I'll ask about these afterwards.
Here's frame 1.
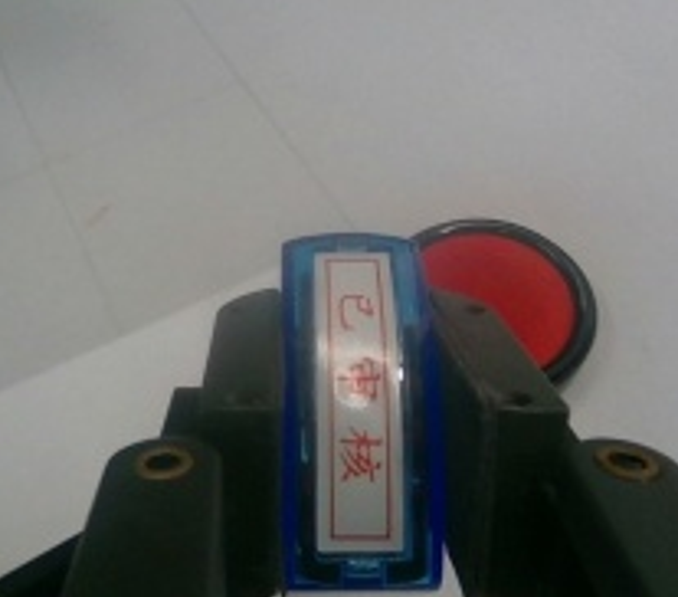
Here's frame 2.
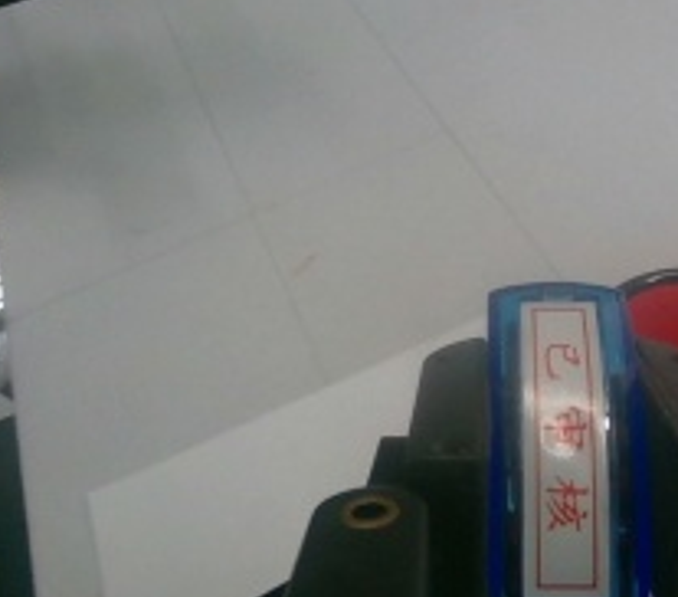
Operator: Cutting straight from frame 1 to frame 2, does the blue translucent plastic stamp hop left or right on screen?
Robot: right
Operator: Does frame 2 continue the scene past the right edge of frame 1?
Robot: no
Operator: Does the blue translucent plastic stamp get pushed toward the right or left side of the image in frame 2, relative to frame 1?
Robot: right
